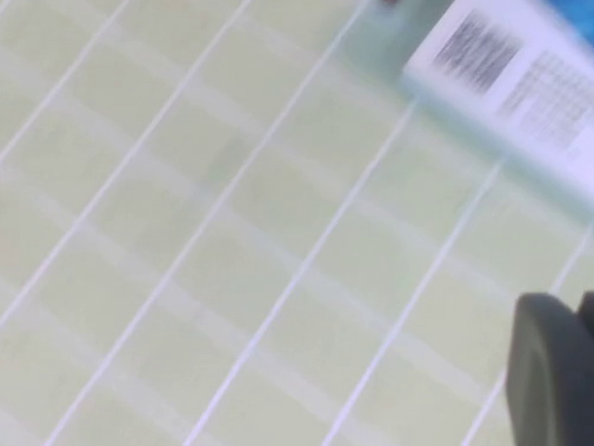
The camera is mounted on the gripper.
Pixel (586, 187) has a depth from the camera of 28.8 centimetres.
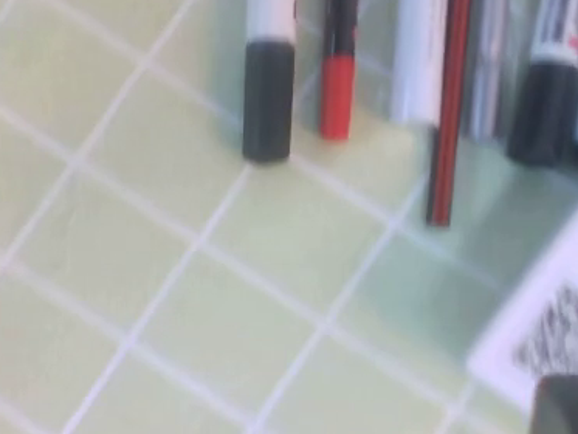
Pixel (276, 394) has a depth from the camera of 28.8 centimetres.
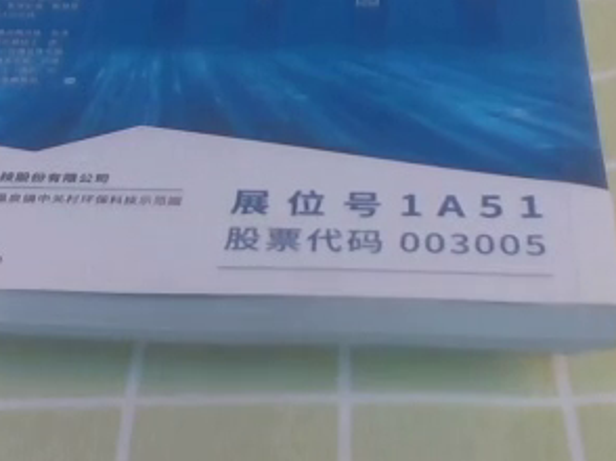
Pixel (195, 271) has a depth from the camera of 26.5 centimetres.
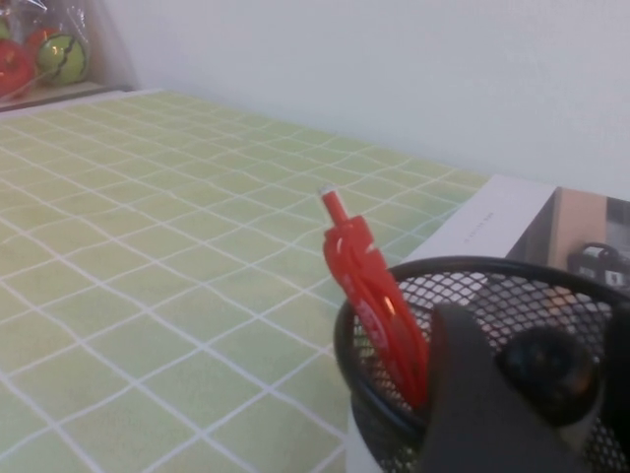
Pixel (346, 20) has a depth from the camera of 60.9 centimetres.
